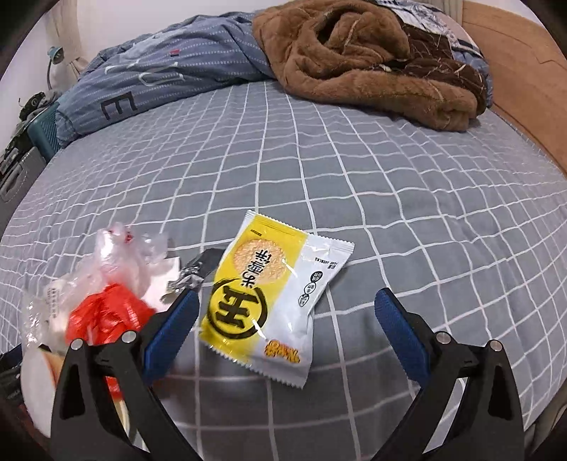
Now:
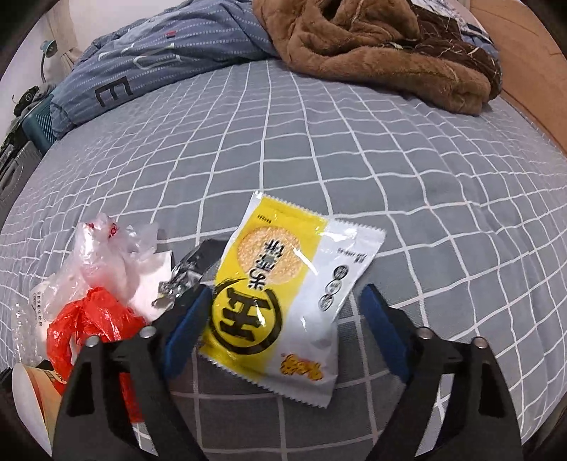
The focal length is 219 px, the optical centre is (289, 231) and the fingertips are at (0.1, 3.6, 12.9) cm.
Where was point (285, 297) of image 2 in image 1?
[271, 294]
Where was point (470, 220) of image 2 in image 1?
[444, 231]
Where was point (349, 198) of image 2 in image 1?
[331, 214]
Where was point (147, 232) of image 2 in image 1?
[159, 240]
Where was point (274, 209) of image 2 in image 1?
[264, 225]
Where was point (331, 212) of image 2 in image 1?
[314, 227]
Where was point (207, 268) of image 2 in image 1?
[209, 272]
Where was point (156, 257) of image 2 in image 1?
[166, 262]
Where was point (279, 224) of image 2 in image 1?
[268, 237]
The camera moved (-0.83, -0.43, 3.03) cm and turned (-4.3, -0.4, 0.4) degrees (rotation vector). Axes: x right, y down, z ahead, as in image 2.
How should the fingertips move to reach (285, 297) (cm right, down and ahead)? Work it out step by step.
Match in image 1: (271, 294)
Lens distortion: small
Corrected for the turn = (271, 294) rotated by (4.3, 0.4, -0.4) degrees = (273, 277)
Parallax in y = 277 - 297 = -20 px
Pixels from centre = 277 - 231 = 46 px
Depth = (focal length * move down - pixels from centre * move ahead) / parallax = (219 * (-0.43) - 46 * 3.03) / (-20) = (-94.17 - 139.38) / (-20) = -233.55 / (-20) = 11.7 cm
Right of the camera: about -0.2 cm
Down from the camera: about 3.7 cm
Offset = (right, down, depth) - fingertips = (-0.2, 3.7, 11.7) - (0.1, 3.6, 12.9) = (-0.3, 0.1, -1.2) cm
Between the fingers? yes
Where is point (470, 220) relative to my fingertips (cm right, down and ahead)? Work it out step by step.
Match in image 1: (444, 231)
Lens distortion: too large to triangulate
Depth by eye: about 15.0 cm
Right of the camera: about 16.7 cm
Down from the camera: about -0.9 cm
Offset = (right, down, depth) - fingertips = (16.7, -0.9, 15.0) - (0.1, 3.6, 12.9) = (16.6, -4.5, 2.1) cm
Between the fingers? no
